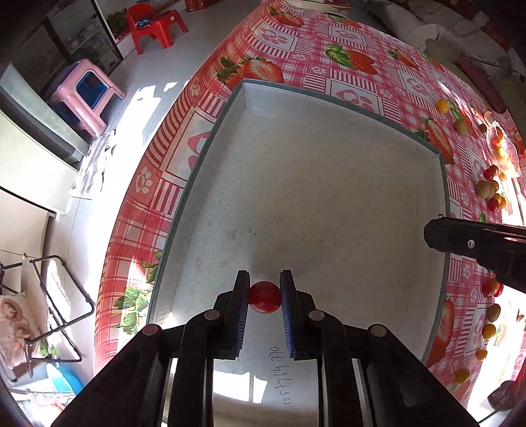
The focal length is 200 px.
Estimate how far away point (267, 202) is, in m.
0.152
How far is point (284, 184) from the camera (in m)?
0.156
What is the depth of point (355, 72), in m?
0.203
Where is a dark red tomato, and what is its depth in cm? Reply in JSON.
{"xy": [263, 294], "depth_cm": 11.1}
